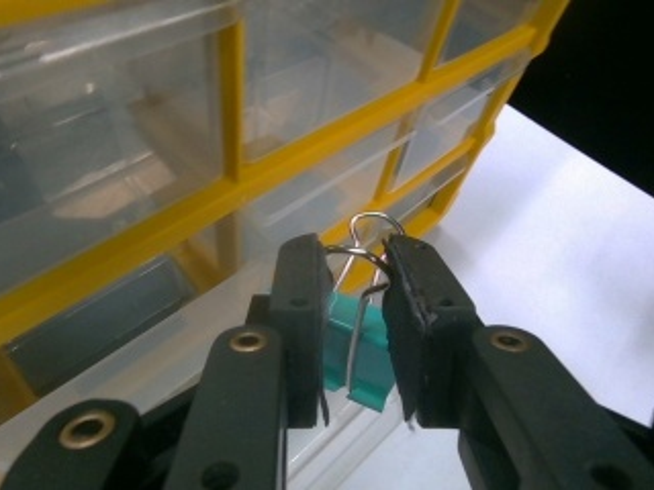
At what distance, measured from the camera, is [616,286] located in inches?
18.08

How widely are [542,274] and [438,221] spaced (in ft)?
0.388

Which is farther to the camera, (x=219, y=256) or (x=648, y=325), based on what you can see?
(x=648, y=325)

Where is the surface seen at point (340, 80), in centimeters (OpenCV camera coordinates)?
(0.5, -6.8, 18.3)

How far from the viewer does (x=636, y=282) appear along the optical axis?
0.466 meters

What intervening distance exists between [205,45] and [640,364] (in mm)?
459

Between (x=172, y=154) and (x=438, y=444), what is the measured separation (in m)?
0.298

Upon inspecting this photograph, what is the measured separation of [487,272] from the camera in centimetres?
44.3

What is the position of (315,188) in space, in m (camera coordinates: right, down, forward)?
(-0.005, -0.027, 0.212)

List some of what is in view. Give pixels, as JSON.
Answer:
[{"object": "teal binder clip", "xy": [358, 341]}]

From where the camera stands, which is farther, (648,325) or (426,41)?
(648,325)

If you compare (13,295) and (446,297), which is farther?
(13,295)

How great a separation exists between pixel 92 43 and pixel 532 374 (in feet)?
0.336

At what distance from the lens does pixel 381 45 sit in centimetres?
18.9

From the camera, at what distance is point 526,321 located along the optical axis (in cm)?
41.7

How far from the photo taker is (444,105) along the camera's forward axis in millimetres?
253

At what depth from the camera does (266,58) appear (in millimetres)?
144

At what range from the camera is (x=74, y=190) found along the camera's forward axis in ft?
0.420
